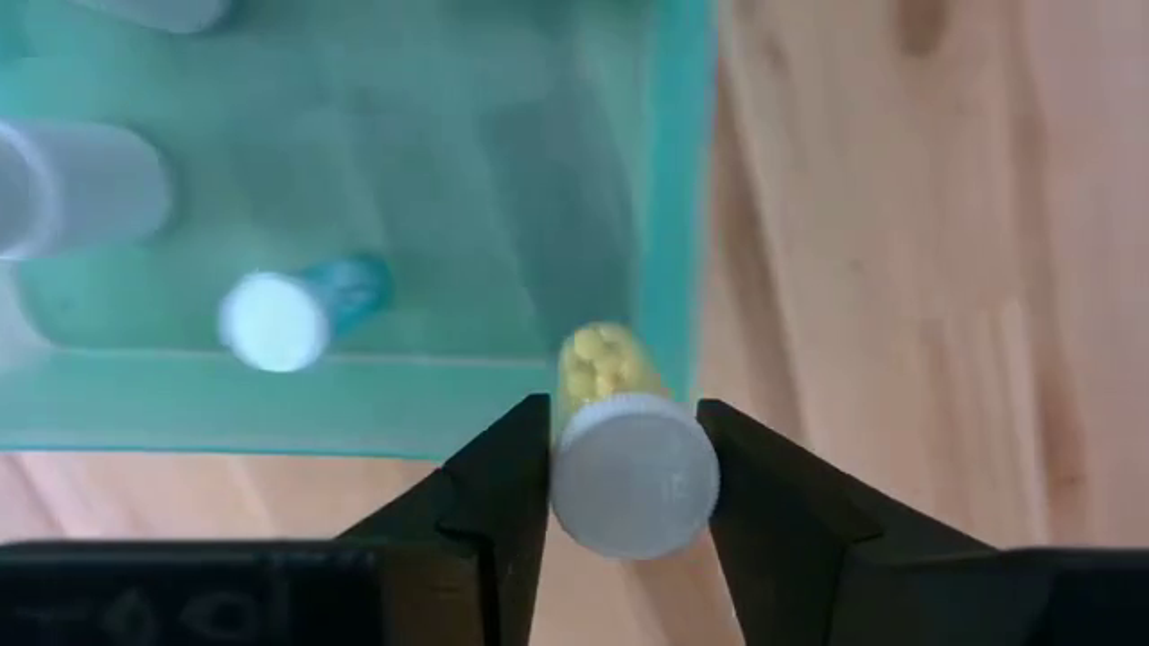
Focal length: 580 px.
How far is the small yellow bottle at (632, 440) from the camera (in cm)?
8.7
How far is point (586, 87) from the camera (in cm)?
20.0
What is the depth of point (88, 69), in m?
0.20
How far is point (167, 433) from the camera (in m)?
0.23
